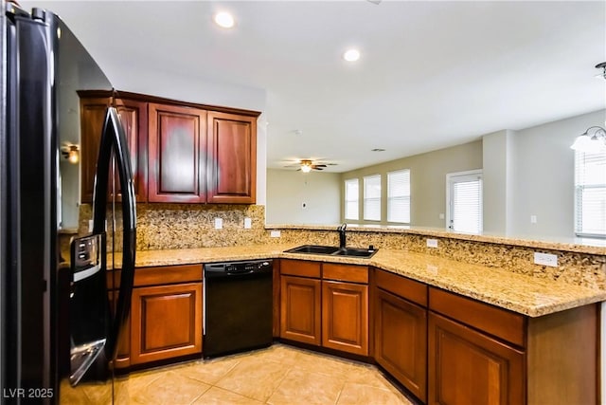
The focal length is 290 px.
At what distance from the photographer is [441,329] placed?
1.71 meters

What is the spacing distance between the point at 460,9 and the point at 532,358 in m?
2.09

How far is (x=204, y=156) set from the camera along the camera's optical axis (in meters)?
2.82

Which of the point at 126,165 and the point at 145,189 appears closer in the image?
the point at 126,165

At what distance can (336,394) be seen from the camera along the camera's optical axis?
2.07 meters

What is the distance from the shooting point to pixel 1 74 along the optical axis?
698 mm

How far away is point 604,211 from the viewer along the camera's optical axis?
388 cm

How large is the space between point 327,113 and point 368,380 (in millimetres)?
3236

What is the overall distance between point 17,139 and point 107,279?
0.56m

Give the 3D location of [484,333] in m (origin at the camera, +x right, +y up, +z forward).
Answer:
(0.91, -0.66, 1.46)

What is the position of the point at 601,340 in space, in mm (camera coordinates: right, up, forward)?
(1556, -720, 1512)

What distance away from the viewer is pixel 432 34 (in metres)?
2.22

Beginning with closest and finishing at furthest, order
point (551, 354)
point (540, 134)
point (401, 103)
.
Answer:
point (551, 354) < point (401, 103) < point (540, 134)

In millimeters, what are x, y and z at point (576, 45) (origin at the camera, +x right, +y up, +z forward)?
(2241, 1290, 2381)

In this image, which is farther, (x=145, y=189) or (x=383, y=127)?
(x=383, y=127)

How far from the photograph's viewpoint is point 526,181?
15.8 ft

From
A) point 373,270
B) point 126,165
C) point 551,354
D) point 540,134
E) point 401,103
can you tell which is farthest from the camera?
point 540,134

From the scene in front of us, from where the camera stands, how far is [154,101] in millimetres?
2648

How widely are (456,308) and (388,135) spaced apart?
4.18 meters

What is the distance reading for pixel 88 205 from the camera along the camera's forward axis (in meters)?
0.93

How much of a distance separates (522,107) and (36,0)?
197 inches

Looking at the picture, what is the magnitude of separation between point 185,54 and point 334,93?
164 cm
